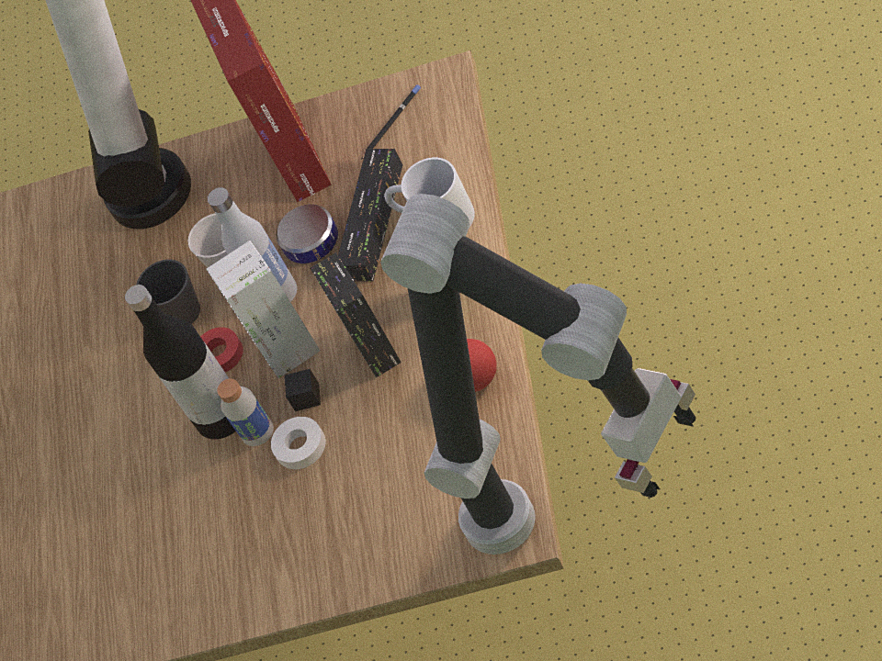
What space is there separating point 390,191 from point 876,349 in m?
0.944

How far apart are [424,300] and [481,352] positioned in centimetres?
60.1

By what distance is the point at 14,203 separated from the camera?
3.754 metres

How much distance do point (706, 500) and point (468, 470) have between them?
971 mm

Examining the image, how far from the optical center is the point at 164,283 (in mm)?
3520

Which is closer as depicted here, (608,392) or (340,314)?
(608,392)

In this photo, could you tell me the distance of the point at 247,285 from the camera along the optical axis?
128.40 inches

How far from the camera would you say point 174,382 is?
10.736ft

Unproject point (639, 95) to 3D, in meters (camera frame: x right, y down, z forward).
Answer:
(0.353, -0.418, 4.386)

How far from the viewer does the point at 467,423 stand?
2.920 m

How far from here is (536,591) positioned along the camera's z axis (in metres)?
3.886

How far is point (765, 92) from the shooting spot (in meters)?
4.304

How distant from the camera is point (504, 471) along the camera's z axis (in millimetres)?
3218

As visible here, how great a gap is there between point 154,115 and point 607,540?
4.497 ft

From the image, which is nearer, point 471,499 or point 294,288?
point 471,499

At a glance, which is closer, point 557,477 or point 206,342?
point 206,342

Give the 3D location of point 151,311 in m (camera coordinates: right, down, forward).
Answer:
(-0.374, -0.024, 3.186)
